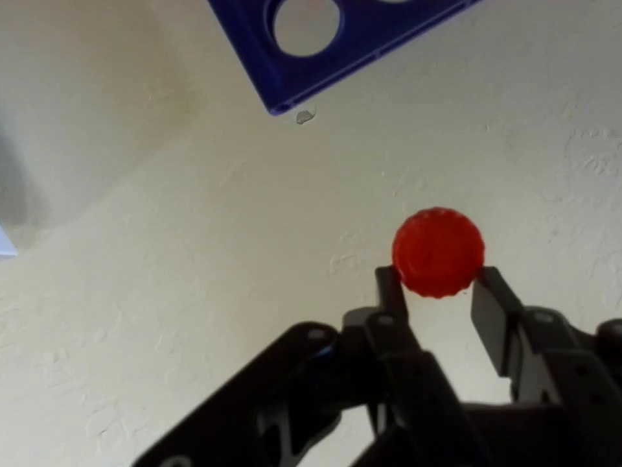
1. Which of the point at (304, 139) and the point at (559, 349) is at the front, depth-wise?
The point at (559, 349)
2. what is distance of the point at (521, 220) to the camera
Approximately 34.0 centimeters
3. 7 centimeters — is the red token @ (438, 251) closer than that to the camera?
No
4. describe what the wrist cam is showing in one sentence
A black gripper has a round red piece at its fingertips over a pale, scuffed surface, with the corner of a blue frame with round holes at the top.
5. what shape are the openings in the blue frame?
They look round.
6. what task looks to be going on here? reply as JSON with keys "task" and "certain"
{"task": "picking up or moving a red disc, possibly to put it in the blue frame", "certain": false}
